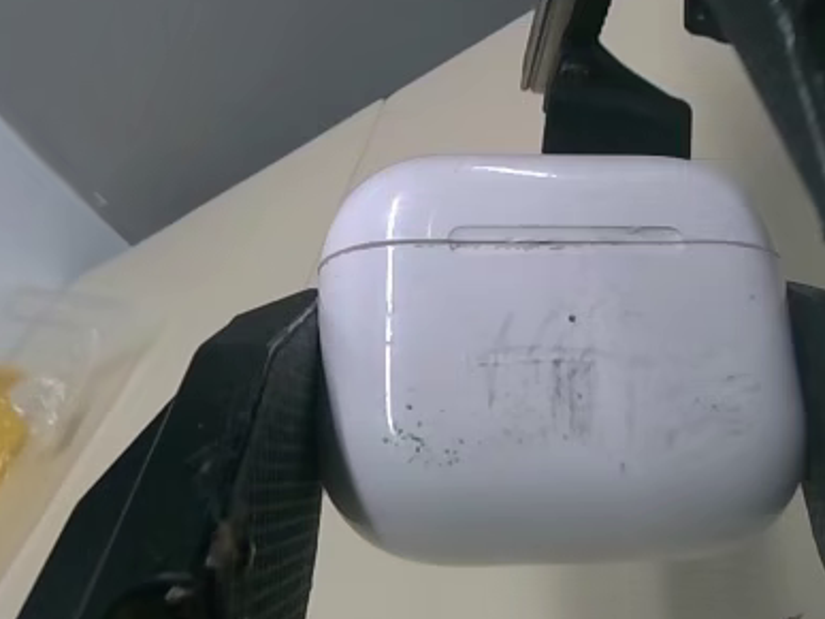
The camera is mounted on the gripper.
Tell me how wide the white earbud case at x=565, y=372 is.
My estimate is 4.9cm.
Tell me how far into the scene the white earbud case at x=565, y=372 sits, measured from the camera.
Its depth is about 8.2cm.
